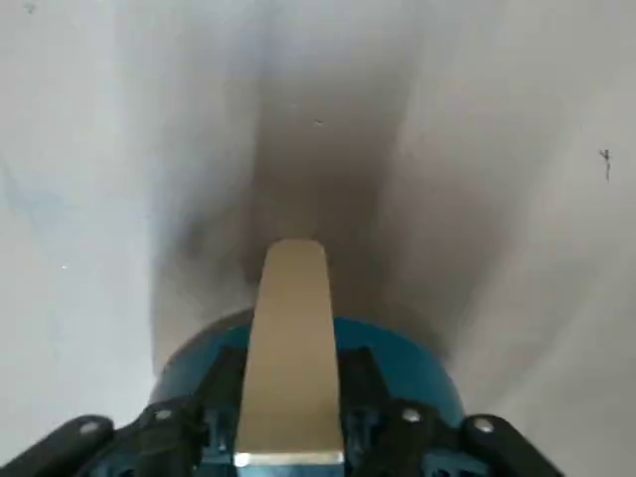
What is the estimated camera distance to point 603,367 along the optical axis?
320mm

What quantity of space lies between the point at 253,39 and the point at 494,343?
25.9cm

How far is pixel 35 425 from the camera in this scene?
0.28 m

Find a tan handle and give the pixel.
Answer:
(291, 338)

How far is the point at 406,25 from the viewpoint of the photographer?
16.6 cm

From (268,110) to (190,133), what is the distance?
0.04 metres

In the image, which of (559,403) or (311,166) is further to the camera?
(559,403)

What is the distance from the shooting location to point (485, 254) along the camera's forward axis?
240mm

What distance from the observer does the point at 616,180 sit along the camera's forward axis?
0.727 ft

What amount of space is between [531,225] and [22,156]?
0.27 m

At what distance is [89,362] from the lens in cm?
24.9

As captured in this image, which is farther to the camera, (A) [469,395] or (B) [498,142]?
(A) [469,395]

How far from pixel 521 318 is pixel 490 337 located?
0.03 meters

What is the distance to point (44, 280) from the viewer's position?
21.3cm

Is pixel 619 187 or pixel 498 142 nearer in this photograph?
pixel 498 142

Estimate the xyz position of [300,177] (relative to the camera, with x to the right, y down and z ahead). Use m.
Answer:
(-0.011, -0.034, 0.198)

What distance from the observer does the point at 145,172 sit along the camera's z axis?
188 mm

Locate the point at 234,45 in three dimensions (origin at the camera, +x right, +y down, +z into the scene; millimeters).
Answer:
(-37, -84, 163)
